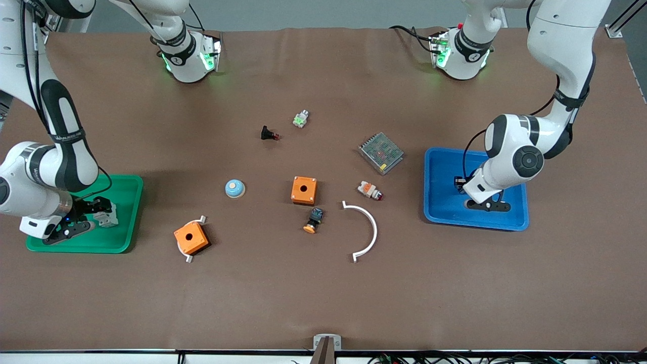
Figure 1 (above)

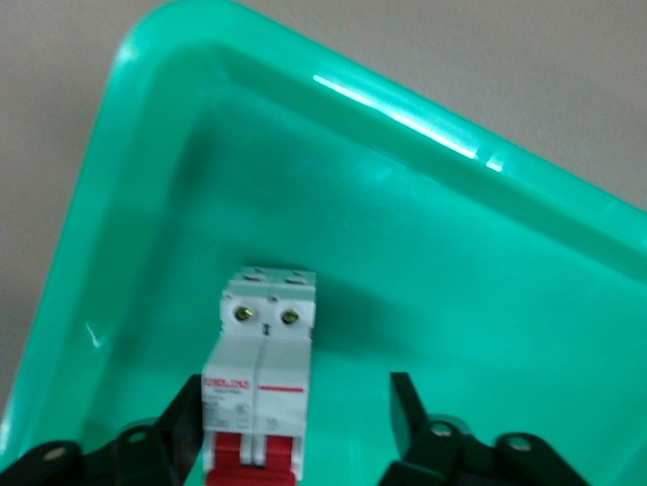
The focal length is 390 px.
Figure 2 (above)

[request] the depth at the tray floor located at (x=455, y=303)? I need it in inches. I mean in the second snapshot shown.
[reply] ~7.5 inches
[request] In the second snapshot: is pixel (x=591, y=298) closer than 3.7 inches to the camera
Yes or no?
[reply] no
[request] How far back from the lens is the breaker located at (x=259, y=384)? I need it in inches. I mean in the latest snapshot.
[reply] ~5.1 inches
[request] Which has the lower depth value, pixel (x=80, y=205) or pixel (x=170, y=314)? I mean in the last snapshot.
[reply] pixel (x=80, y=205)
